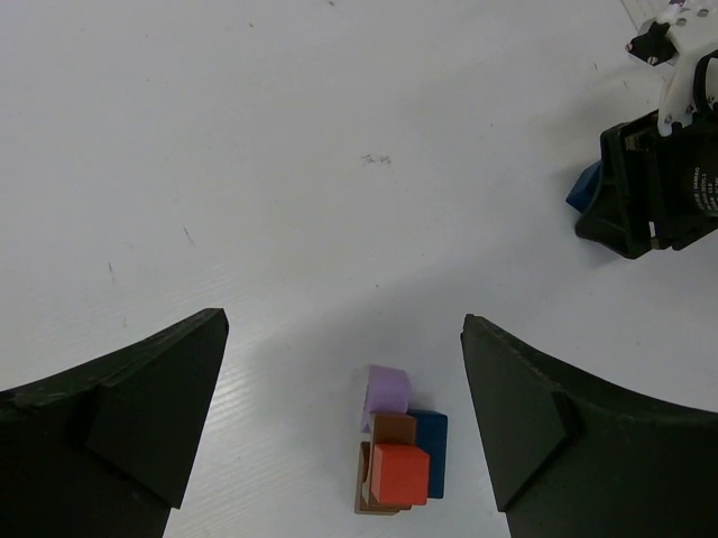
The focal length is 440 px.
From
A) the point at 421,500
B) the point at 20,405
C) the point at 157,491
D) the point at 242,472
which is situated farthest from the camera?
the point at 242,472

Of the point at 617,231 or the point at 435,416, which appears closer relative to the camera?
the point at 435,416

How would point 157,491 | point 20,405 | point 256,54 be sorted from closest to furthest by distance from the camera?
point 20,405, point 157,491, point 256,54

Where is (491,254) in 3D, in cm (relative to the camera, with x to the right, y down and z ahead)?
(11.8, -1.6, 39.3)

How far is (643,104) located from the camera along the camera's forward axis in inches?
17.76

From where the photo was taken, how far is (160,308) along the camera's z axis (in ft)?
1.13

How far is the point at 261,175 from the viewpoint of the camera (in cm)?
37.7

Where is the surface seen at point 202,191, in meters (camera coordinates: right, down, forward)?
(-0.131, -0.069, 0.367)

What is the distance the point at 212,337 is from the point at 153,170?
0.913 ft

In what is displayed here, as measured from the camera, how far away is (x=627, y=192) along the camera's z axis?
0.32m

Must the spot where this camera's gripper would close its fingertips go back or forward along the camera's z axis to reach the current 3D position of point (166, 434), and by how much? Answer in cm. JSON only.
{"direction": "back", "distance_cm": 4.3}

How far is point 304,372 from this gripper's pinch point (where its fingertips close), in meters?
0.21

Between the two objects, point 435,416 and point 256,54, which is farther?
point 256,54

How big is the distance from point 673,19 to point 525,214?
0.17 m

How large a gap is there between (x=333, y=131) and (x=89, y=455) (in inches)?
14.04

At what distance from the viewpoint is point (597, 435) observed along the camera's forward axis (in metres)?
0.07

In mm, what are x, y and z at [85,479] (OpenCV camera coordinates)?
(-47, 36, 76)

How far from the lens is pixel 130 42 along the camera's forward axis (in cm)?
38.4

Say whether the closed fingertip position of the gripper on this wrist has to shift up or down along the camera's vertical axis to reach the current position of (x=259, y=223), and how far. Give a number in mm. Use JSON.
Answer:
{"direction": "up", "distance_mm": 58}

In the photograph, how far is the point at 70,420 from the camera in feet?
0.23

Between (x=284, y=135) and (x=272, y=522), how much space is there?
12.35 inches

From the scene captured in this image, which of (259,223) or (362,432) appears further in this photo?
(259,223)

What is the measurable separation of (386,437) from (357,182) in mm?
213

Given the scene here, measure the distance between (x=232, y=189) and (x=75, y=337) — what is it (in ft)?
0.54

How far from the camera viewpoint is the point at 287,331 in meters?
0.35

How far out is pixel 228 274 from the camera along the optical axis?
356 millimetres

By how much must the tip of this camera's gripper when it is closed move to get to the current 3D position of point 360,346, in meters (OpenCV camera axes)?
(0.007, 0.043, 0.211)
